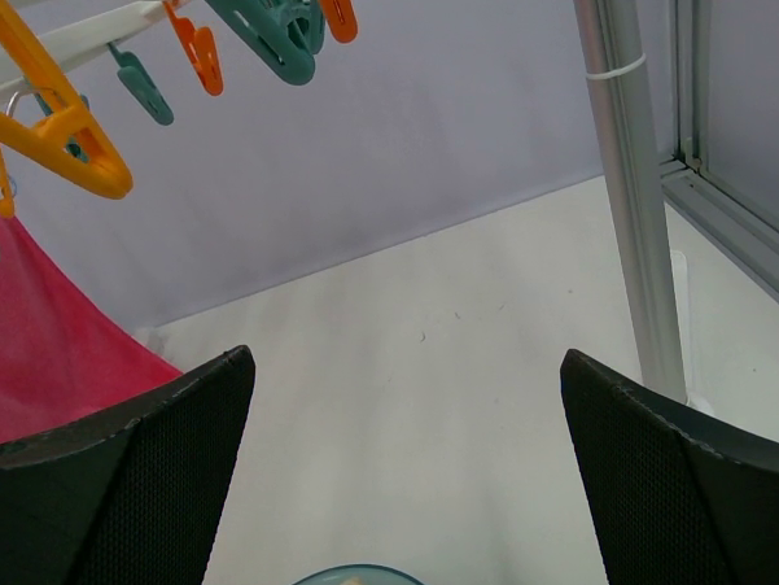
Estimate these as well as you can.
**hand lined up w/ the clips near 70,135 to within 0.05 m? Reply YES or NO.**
NO.

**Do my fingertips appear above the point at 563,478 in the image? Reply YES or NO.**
YES.

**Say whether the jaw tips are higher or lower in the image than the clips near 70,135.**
Lower.

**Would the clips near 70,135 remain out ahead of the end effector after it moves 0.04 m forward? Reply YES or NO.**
YES.

